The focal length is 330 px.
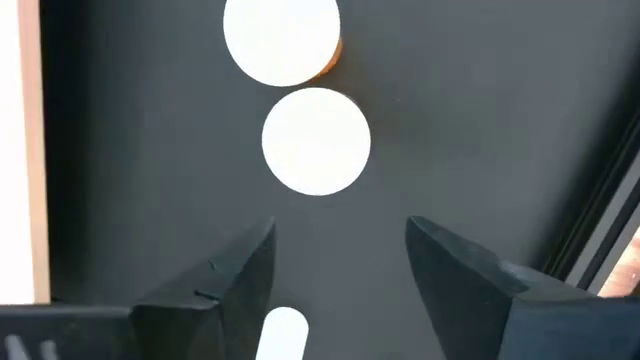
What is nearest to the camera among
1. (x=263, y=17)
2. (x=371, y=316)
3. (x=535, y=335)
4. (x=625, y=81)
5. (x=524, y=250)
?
(x=535, y=335)

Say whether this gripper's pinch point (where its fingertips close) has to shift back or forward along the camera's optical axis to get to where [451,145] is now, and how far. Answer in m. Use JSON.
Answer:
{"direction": "forward", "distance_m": 0.078}

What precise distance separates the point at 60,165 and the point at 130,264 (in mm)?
88

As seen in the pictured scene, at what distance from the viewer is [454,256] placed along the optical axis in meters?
0.075

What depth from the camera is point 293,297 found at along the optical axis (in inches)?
9.24

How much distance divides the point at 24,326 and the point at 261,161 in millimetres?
175

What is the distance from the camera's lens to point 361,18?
175mm

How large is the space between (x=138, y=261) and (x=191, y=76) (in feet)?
0.483

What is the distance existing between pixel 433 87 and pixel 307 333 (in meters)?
0.190

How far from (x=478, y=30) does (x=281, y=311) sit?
0.713 feet

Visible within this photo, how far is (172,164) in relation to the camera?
0.218 metres

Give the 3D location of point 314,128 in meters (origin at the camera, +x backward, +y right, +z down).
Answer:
(-0.131, -0.001, -0.021)

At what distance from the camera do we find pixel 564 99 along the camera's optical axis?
17.1 cm

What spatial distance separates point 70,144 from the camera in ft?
0.740

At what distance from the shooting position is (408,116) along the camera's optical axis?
18.6 cm

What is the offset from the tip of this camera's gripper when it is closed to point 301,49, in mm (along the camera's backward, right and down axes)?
(-14, -16, -68)

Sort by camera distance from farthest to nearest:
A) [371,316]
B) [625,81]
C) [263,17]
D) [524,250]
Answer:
[371,316]
[524,250]
[625,81]
[263,17]

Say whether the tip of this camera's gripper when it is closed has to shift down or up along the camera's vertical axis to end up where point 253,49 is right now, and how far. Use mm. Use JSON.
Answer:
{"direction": "up", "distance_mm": 69}

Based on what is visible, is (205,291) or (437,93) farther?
(437,93)

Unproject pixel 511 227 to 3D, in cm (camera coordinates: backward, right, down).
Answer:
(-19.6, 11.8, 2.8)

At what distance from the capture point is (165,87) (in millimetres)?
203

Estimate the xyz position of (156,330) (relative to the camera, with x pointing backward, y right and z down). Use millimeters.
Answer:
(-41, -20, 19)

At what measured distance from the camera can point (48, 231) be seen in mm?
252

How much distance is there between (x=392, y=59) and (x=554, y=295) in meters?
0.150

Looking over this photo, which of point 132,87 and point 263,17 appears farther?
point 132,87

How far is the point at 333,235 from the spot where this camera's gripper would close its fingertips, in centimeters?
10.8

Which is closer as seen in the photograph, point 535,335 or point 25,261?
point 535,335
